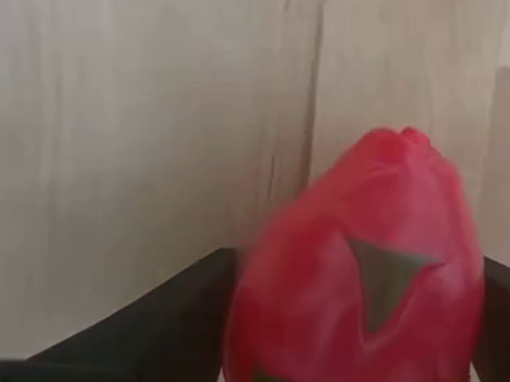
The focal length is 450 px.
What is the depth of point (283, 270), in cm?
7.8
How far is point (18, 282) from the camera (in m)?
0.108
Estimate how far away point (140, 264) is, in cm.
11.1
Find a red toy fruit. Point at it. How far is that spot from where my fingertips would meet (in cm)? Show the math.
Where the fingertips would meet: at (349, 261), depth ≈ 10.9 cm
Red toy fruit: at (354, 322), depth ≈ 7.4 cm
Ahead = object depth - fingertip depth = 7.4 - 10.9 = -3.5 cm
Right of the fingertips ≈ -0.2 cm
Down from the fingertips ≈ 0.4 cm
Total distance = √(ahead² + right² + down²) = √((-3.5)² + (-0.2)² + 0.4²) = 3.5 cm
